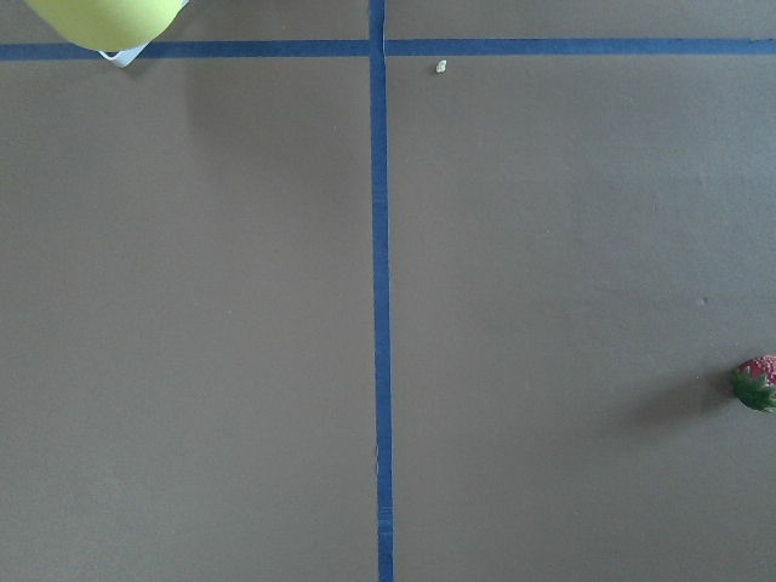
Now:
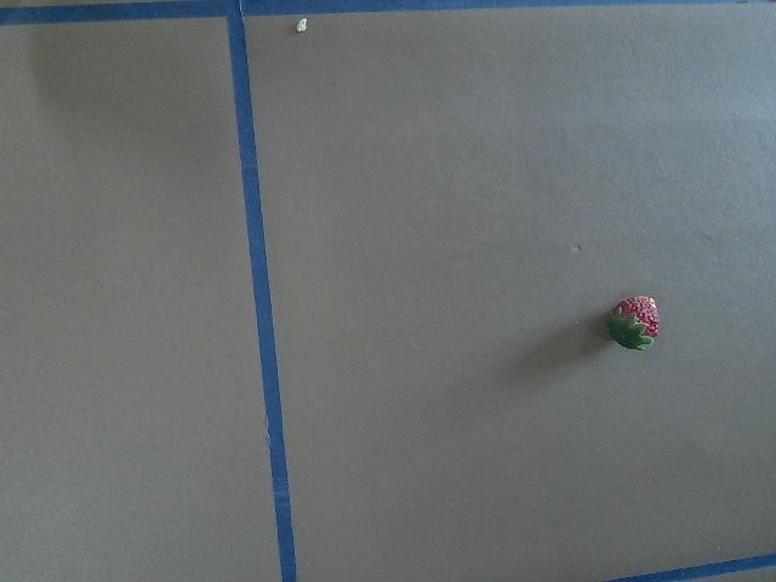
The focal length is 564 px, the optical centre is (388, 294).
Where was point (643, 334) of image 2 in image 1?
[772, 396]
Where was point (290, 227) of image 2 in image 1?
[414, 262]
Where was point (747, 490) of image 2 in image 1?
out of view
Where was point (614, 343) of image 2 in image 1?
[738, 403]
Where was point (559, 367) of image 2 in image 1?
[676, 422]
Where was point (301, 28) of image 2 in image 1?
[440, 69]
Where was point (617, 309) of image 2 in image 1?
[745, 368]
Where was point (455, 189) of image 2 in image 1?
[581, 234]
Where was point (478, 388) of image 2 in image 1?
[589, 436]
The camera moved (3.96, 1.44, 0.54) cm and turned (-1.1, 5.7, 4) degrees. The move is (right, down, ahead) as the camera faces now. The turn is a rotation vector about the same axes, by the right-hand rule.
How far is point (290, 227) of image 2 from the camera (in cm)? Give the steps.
Match in image 1: (414, 262)
Lens distortion: small
Corrected for the turn = (414, 262) rotated by (1.1, -5.7, -4) degrees = (355, 251)
Shift in x = 355 - 290 = 65 px
Pixels from centre = 355 - 388 = -33 px
Depth = (focal length * move right - pixels from centre * move ahead) / shift = (564 * 3.96 - (-33) * 0.54) / 65 = (2233.44 - (-17.82)) / 65 = 2251.26 / 65 = 34.6 cm
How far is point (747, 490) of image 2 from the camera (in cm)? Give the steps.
Match in image 1: out of view, so can't triangulate
Depth: about 39.8 cm
